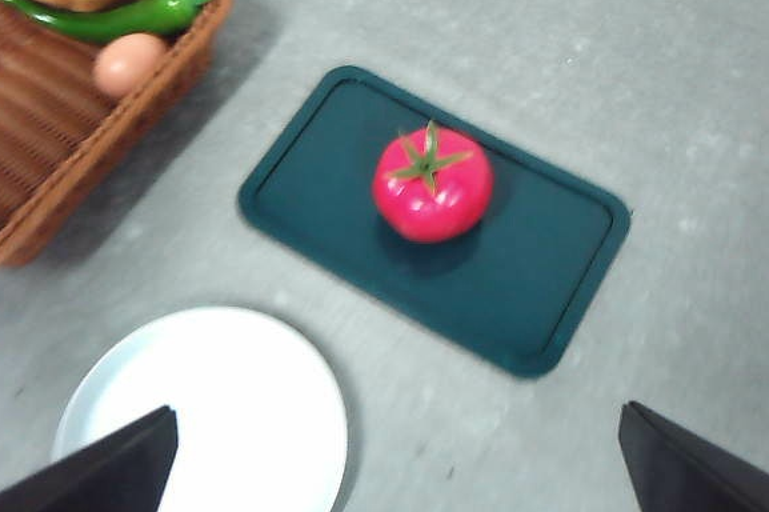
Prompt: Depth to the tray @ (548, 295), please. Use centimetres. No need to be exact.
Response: Around 43 cm

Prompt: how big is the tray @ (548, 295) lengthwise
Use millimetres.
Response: Around 265 mm

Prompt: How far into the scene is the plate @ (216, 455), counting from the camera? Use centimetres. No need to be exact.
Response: Around 40 cm

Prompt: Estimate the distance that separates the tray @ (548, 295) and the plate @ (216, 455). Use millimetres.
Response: Around 252 mm

